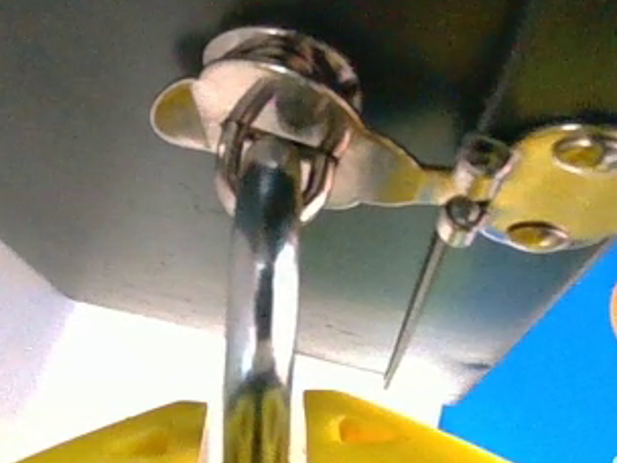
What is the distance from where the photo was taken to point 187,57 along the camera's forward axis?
6.8 cm

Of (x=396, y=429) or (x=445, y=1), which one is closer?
(x=445, y=1)

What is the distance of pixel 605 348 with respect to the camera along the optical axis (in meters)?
0.60

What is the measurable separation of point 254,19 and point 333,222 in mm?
43

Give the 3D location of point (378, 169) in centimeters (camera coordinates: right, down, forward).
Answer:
(0.6, -0.6, 7.3)

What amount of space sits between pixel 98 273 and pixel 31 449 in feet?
0.19

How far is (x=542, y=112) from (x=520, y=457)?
1.891 ft

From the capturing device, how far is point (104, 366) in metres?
0.21

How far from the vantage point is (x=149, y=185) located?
9.6 centimetres

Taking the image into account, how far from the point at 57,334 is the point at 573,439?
50.4cm

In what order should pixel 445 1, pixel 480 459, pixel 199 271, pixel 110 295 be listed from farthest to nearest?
1. pixel 110 295
2. pixel 199 271
3. pixel 480 459
4. pixel 445 1

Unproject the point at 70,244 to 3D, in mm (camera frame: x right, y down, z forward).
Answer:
(-38, 2, 125)

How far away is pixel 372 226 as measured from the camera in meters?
0.10

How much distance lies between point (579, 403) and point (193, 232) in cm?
54.7

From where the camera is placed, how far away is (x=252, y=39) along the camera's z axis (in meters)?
0.06

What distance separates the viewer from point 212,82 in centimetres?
6.5

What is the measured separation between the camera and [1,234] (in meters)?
0.13

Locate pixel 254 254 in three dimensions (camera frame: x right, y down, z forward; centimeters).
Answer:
(-0.5, 0.2, 6.7)

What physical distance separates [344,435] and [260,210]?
0.096 ft

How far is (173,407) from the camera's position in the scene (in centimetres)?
8.8

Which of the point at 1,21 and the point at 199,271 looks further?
the point at 199,271

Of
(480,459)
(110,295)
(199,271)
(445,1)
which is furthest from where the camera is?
(110,295)

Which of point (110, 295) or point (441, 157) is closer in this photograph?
point (441, 157)
